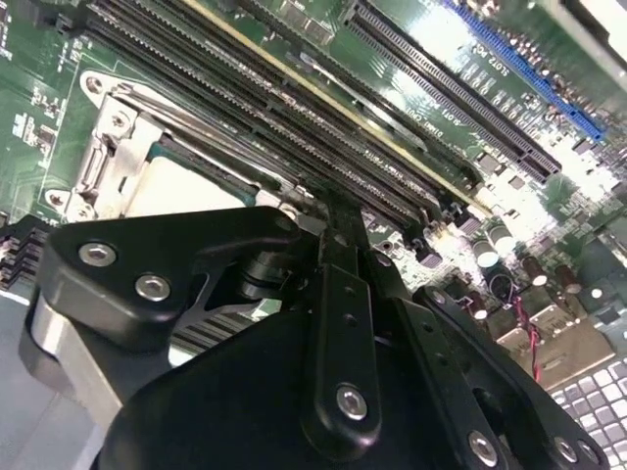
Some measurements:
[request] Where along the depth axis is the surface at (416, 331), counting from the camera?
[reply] 8.8cm
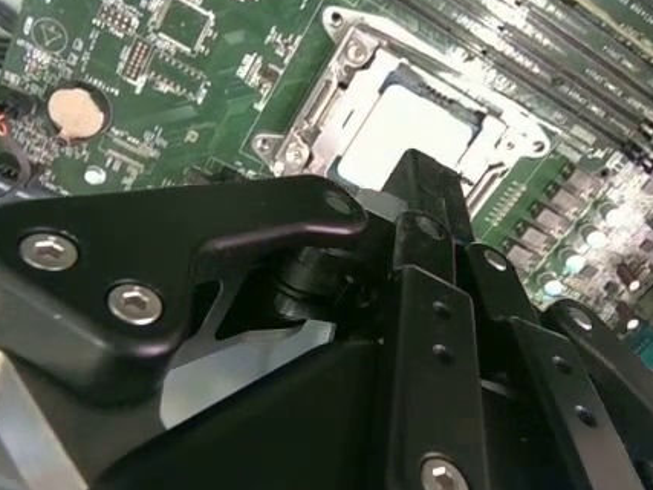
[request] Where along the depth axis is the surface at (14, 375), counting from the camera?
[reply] 7.2cm
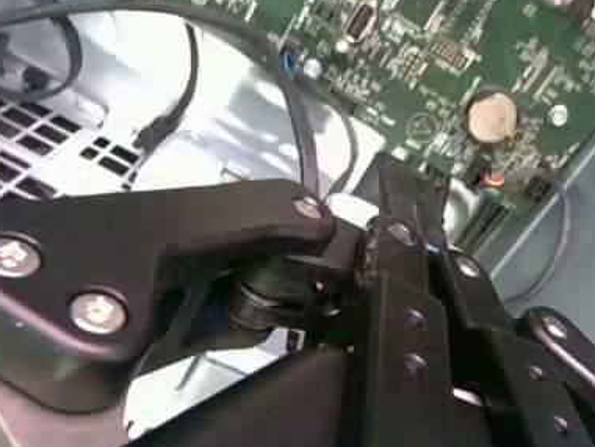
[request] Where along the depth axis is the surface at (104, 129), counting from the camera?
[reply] 27.8cm
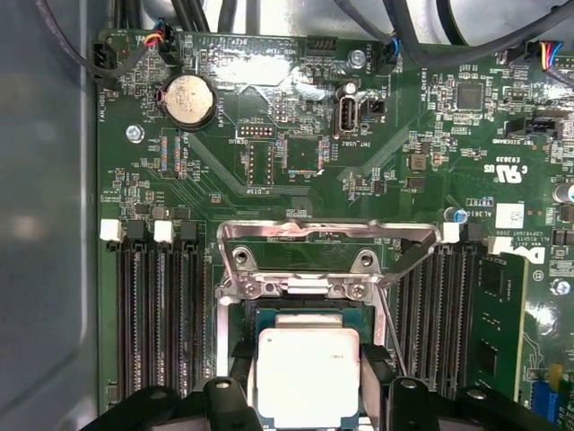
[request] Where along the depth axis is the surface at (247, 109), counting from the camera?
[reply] 15.4cm
